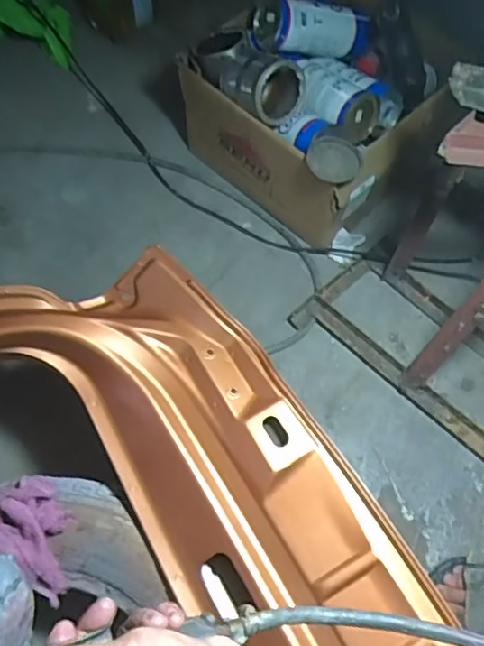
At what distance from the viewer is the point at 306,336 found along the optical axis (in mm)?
1029

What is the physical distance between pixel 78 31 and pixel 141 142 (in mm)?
340

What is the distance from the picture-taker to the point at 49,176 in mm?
1183

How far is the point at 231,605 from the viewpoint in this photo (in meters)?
0.652

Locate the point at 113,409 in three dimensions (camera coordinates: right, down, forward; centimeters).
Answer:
(-15.4, 10.3, 71.1)

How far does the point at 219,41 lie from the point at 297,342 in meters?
0.544

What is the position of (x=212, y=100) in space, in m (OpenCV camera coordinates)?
(-0.051, -0.378, 1.025)

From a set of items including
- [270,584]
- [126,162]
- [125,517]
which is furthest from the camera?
[126,162]

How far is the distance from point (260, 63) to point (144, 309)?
47.4 centimetres

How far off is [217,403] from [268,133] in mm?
492

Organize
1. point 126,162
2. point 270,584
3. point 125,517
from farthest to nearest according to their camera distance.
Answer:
point 126,162, point 125,517, point 270,584

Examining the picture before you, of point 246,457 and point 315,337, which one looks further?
point 315,337

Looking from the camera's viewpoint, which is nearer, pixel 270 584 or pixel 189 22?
pixel 270 584

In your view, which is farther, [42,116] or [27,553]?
[42,116]

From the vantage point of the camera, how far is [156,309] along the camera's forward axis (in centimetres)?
73.8

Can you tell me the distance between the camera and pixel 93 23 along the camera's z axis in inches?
52.41

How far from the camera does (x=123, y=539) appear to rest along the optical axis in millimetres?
683

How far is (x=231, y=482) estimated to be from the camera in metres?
0.659

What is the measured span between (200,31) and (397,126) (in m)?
0.696

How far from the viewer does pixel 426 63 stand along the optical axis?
1.063 metres

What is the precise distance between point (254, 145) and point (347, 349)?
37.6cm

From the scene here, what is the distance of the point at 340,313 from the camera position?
3.371 ft

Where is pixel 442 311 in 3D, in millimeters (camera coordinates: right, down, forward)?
(350, -19, 1050)
